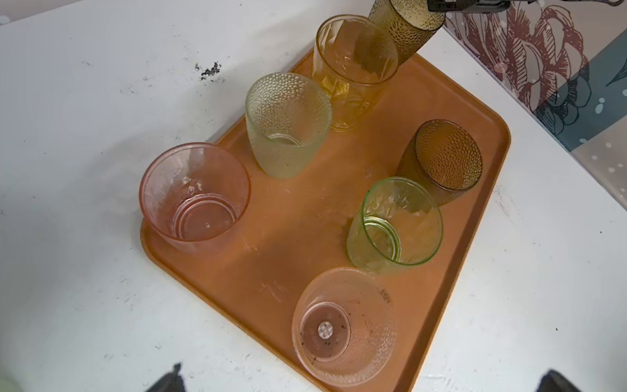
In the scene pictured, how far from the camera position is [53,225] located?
327mm

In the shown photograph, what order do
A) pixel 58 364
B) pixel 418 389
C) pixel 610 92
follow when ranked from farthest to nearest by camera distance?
pixel 610 92 > pixel 418 389 > pixel 58 364

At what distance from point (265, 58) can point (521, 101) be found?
42.2 cm

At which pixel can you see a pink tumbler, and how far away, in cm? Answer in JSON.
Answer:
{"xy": [193, 197], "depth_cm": 34.1}

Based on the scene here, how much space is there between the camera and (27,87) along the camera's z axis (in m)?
0.37

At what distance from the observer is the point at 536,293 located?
0.38 m

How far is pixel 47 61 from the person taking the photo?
0.38 meters

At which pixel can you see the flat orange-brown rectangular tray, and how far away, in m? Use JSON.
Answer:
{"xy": [287, 231], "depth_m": 0.353}

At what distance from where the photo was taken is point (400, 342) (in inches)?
13.06

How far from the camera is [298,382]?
30.9cm

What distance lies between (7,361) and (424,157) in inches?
13.65

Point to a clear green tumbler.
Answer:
(395, 225)

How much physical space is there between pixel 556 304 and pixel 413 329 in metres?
0.18

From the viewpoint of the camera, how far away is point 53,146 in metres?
0.35

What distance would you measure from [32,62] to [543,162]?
0.59 m

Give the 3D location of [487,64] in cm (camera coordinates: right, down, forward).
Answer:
(29.7, -20.9, 56.8)

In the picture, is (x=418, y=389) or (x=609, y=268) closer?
(x=418, y=389)

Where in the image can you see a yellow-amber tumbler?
[352,64]

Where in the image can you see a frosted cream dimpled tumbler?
[288,130]

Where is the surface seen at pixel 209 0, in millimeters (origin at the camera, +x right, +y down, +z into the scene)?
(-123, -224, 452)

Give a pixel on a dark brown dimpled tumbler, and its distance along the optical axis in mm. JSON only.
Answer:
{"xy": [445, 159], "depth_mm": 321}

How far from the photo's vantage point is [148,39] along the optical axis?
0.41 metres

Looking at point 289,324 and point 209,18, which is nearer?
point 289,324
